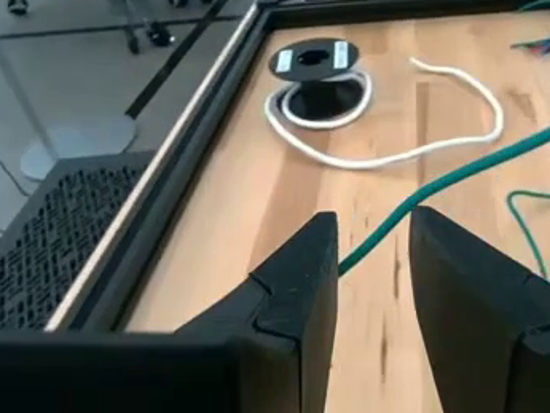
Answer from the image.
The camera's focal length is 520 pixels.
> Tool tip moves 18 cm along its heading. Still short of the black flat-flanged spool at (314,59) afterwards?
Yes.
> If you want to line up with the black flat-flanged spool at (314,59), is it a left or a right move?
left
